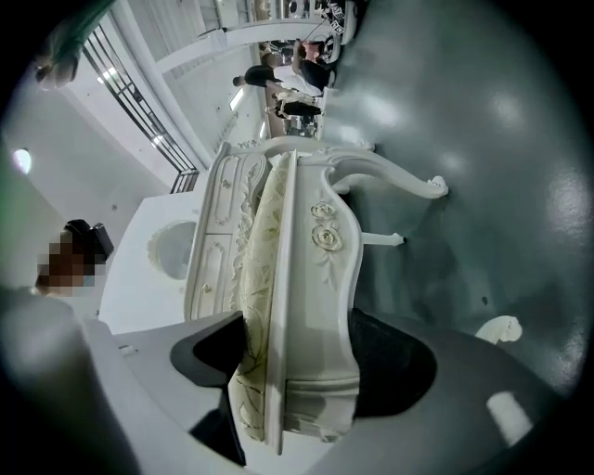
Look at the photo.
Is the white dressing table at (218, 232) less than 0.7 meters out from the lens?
yes
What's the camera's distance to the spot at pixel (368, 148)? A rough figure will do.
0.57 meters
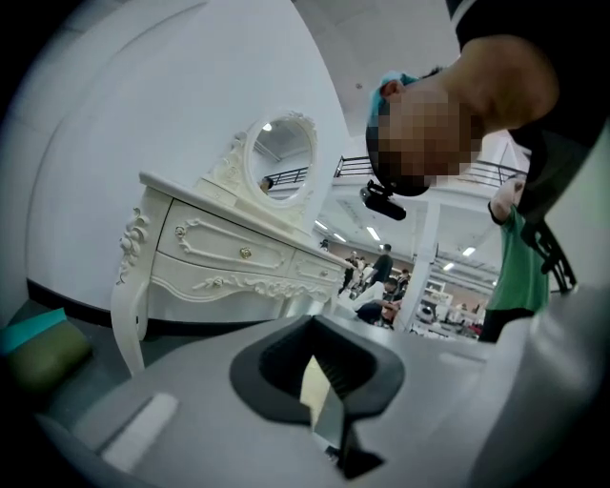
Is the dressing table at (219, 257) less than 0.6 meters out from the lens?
yes
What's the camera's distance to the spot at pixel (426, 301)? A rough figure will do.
1.91 meters
